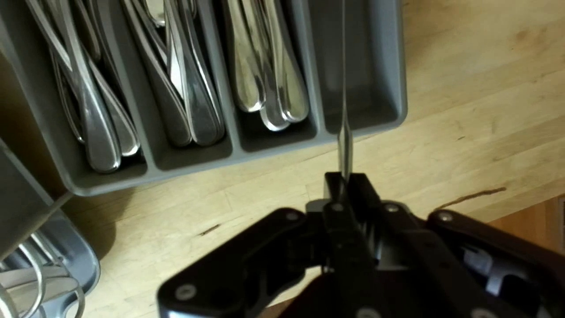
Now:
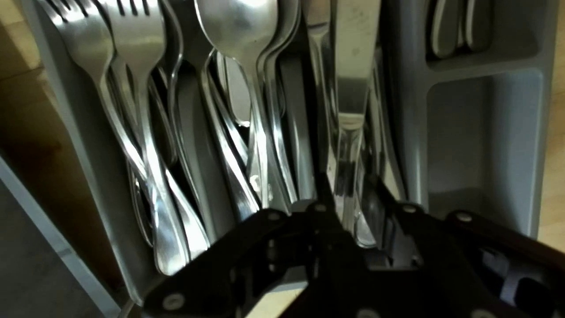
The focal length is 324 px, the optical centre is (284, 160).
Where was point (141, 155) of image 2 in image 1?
[66, 48]
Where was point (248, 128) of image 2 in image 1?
[164, 27]
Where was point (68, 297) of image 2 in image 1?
[3, 175]
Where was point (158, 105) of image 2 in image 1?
[78, 4]
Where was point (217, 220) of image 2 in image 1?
[145, 115]
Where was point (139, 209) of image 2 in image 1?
[69, 106]
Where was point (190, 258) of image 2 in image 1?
[122, 151]
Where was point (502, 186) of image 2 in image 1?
[383, 78]
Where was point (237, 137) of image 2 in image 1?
[156, 37]
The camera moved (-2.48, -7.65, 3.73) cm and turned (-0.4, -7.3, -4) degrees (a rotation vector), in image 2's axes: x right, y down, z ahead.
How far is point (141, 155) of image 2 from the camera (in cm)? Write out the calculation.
In image 1: (66, 48)
Lens distortion: small
With the camera's turn undone = (66, 48) rotated by (0.4, 7.3, 4) degrees = (129, 41)
Parallax in y = 41 - 155 = -114 px
Pixels from centre = 41 - 160 = -119 px
Depth = (focal length * move down - pixels from centre * move ahead) / parallax = (324 * (-7.65) - (-119) * 3.73) / (-114) = (-2478.6 - (-443.87)) / (-114) = -2034.73 / (-114) = 17.8 cm
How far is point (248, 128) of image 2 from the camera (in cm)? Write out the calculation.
In image 1: (164, 27)
Lens distortion: small
With the camera's turn undone = (164, 27) rotated by (0.4, 7.3, 4) degrees = (218, 23)
Parallax in y = 23 - 128 = -105 px
Pixels from centre = 23 - 160 = -137 px
Depth = (focal length * move down - pixels from centre * move ahead) / parallax = (324 * (-7.65) - (-137) * 3.73) / (-105) = (-2478.6 - (-511.01)) / (-105) = -1967.59 / (-105) = 18.7 cm
